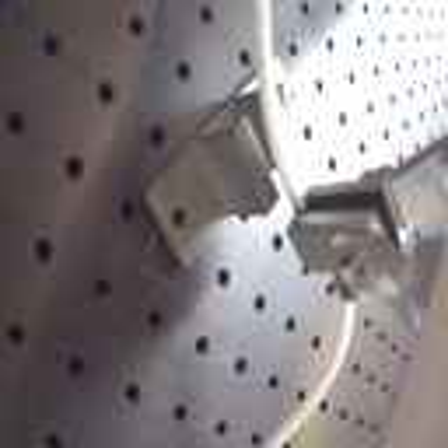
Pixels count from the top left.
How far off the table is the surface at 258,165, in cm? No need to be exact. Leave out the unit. 3
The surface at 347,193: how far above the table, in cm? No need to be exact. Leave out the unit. 6
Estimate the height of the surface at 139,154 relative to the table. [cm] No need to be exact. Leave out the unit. 0
